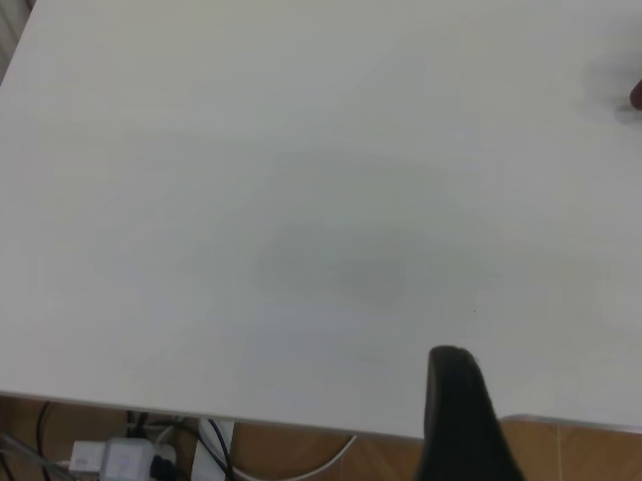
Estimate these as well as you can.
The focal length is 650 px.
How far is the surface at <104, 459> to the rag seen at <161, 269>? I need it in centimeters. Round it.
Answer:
not found
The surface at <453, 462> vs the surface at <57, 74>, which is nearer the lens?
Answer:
the surface at <453, 462>
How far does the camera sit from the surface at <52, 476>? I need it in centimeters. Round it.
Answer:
approx. 121 cm
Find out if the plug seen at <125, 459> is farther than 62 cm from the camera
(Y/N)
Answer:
Y
